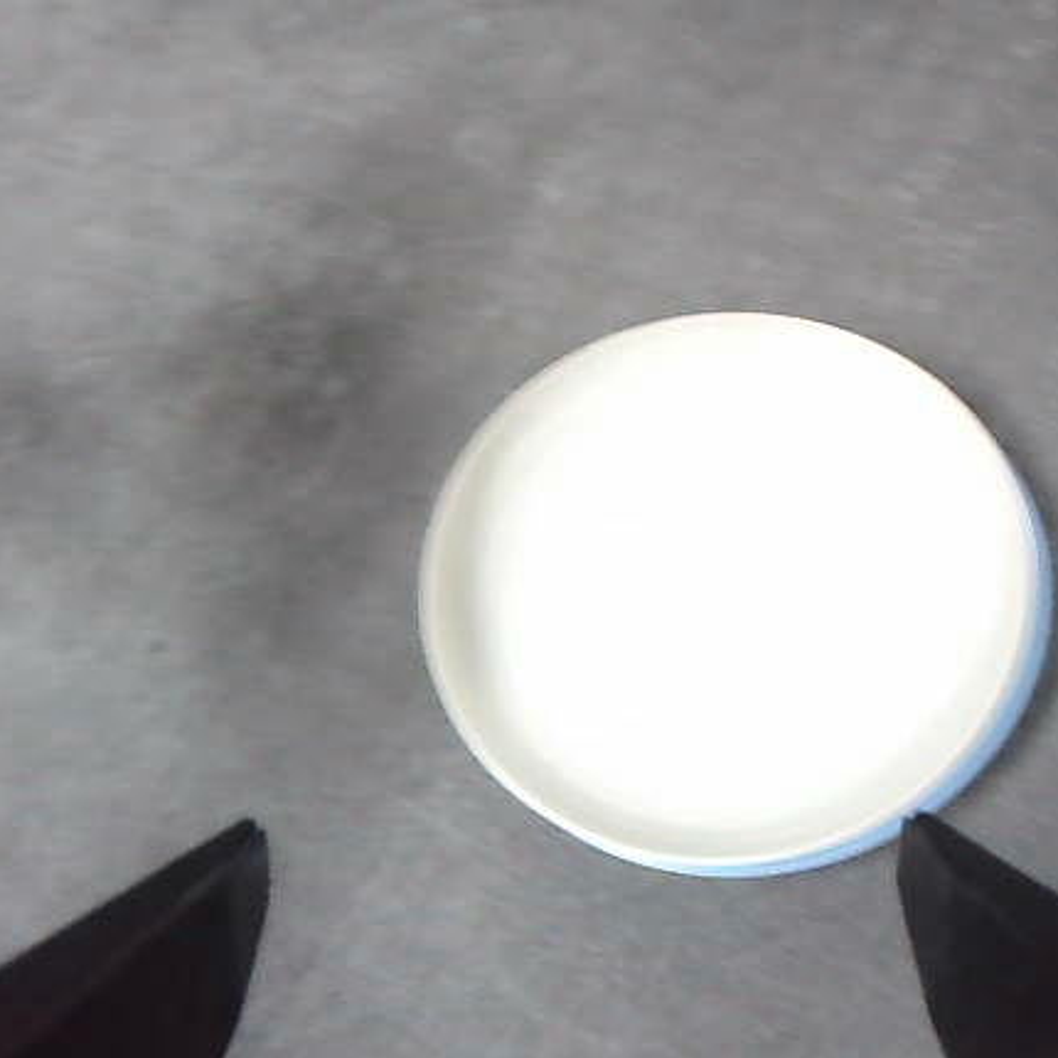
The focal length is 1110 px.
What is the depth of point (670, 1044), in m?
0.343
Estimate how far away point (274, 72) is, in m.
0.601
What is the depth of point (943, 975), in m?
0.109
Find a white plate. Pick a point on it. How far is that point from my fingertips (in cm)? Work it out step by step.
Where the fingertips would meet: at (592, 853), depth: about 12.3 cm
White plate: at (736, 567), depth: about 40.2 cm
Forward = object depth - fingertip depth = 40.2 - 12.3 = 27.9 cm
Right of the fingertips: about 5.5 cm
Down from the fingertips: about -3.7 cm
Total distance = sqrt(forward^2 + right^2 + down^2) = sqrt(27.9^2 + 5.5^2 + (-3.7)^2) = 28.7 cm
